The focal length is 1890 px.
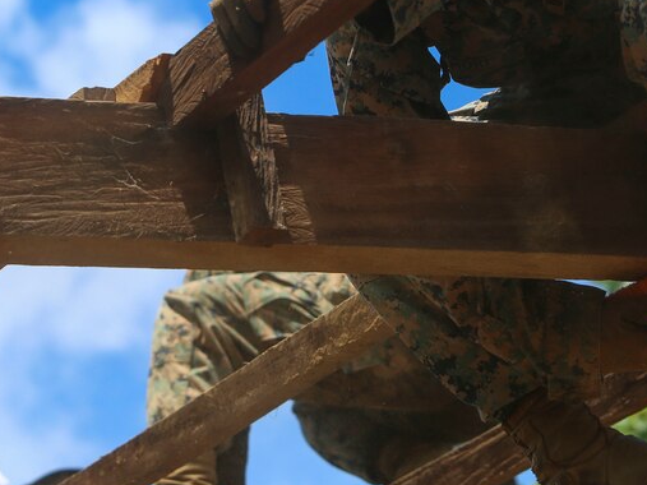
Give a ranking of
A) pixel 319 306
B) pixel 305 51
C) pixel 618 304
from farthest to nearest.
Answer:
pixel 319 306, pixel 618 304, pixel 305 51

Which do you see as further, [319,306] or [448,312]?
[319,306]

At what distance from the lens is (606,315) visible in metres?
4.01

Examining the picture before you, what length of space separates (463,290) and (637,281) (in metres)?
0.39

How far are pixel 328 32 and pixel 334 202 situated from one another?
41cm

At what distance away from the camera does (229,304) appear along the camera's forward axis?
6.67 metres

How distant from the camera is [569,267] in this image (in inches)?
149

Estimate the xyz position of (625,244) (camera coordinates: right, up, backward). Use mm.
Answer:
(601, -3, -3771)

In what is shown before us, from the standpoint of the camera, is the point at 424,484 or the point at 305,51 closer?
the point at 305,51

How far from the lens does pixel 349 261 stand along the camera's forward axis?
11.7 ft

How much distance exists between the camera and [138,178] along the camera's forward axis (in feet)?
11.1

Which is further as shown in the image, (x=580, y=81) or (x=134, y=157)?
(x=580, y=81)

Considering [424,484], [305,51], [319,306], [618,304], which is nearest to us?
[305,51]

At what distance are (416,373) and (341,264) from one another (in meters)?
3.03

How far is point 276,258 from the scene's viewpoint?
11.5ft

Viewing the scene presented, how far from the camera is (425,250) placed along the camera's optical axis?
3.58 m

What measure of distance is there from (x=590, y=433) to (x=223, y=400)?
4.42 feet

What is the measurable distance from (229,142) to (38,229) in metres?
0.40

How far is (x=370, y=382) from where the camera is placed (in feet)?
21.8

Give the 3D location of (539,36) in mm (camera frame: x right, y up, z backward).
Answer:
(480, 458, -4197)

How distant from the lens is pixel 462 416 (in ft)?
22.5

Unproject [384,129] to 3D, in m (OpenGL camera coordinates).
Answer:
(0.12, 0.22, -3.64)

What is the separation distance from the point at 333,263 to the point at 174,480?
2.80 m
